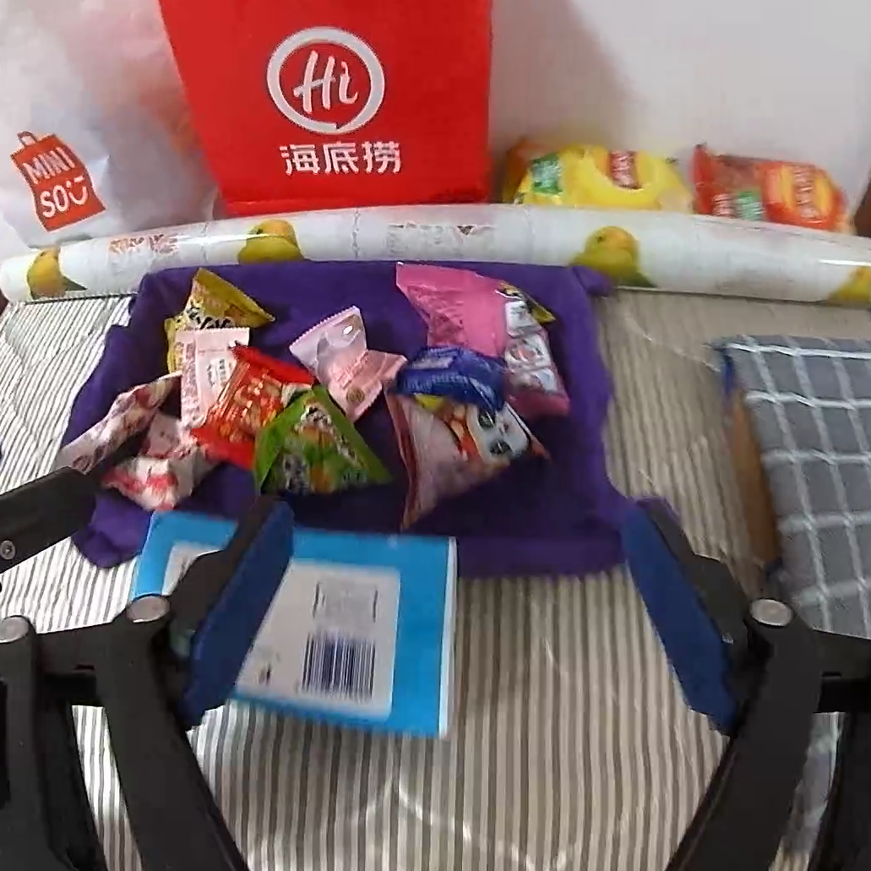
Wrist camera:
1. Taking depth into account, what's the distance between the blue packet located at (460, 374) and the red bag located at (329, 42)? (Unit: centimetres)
23.2 centimetres.
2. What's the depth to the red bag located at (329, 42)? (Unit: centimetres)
28.3 centimetres.
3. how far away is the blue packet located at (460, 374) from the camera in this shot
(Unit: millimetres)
266 millimetres.
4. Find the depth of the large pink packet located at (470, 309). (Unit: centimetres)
30.1 centimetres.
